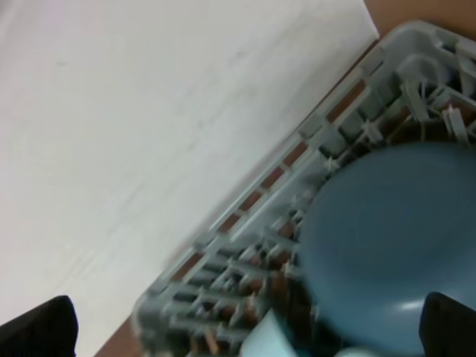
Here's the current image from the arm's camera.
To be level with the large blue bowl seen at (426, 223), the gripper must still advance 16.1 cm.
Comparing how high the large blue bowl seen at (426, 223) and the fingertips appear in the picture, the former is higher.
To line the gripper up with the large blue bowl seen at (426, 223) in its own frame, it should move 13.9 cm to the right and 5.8 cm down.
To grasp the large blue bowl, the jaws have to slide right.
